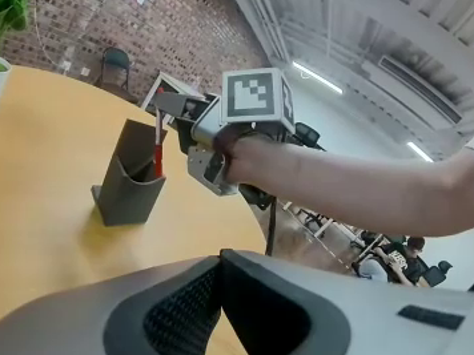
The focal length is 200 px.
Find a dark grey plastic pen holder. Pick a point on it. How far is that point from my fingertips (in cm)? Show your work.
Where the fingertips would meet: pixel (231, 249), depth: about 11.0 cm
Dark grey plastic pen holder: pixel (124, 201), depth: about 29.3 cm
Ahead = object depth - fingertip depth = 29.3 - 11.0 = 18.3 cm
Right of the fingertips: about -15.4 cm
Down from the fingertips: about 1.5 cm
Distance = sqrt(ahead^2 + right^2 + down^2) = sqrt(18.3^2 + (-15.4)^2 + 1.5^2) = 24.0 cm
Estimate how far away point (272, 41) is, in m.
3.762
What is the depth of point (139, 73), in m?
2.451
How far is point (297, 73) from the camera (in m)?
4.421
